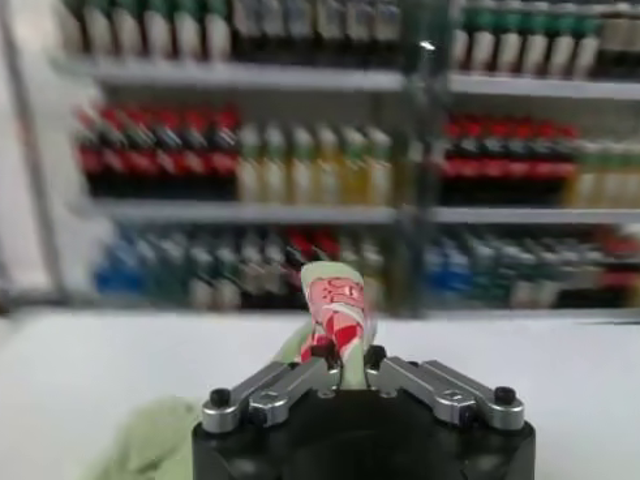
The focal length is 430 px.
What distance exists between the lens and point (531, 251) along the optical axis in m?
1.380

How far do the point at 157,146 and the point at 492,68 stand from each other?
93.1 centimetres

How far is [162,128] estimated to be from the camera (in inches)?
45.17

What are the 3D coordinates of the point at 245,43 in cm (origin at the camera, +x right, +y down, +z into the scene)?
(-19.1, -50.3, 110.9)

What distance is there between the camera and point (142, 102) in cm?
136.8

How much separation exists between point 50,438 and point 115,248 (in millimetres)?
1001

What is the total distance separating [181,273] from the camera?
125.1 cm

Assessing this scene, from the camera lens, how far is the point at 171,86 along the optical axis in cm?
134.9

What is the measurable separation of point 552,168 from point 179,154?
41.13 inches

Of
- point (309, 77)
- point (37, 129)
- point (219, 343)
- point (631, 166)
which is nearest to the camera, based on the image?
point (219, 343)

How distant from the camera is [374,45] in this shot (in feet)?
3.752

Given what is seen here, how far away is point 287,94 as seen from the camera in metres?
1.369

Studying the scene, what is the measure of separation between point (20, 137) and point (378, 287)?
1.443m

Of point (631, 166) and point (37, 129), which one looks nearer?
point (631, 166)

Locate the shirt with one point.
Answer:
(333, 303)

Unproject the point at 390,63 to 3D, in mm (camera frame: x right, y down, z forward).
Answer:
(187, -469, 1148)

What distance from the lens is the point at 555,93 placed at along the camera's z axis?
45.72 inches

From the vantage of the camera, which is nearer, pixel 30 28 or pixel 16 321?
pixel 16 321
